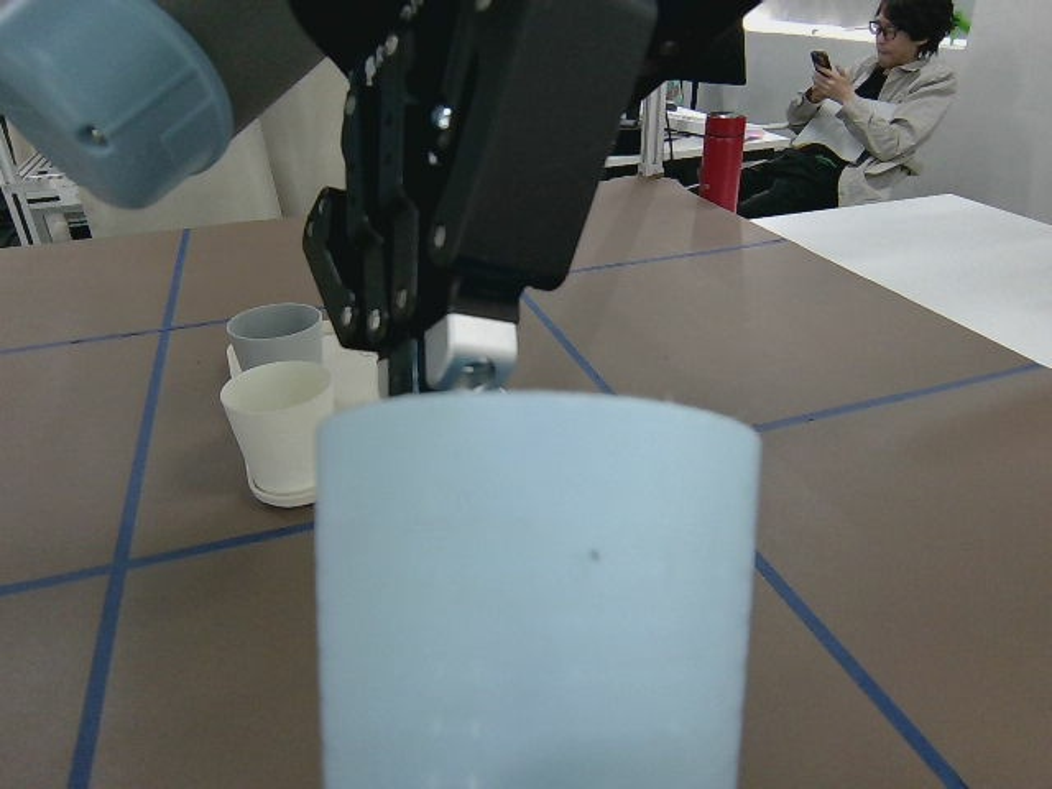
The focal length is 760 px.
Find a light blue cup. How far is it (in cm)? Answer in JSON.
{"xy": [535, 558], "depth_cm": 11.0}
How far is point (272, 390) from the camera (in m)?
0.56
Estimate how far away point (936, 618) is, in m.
0.45
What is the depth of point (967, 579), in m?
0.47
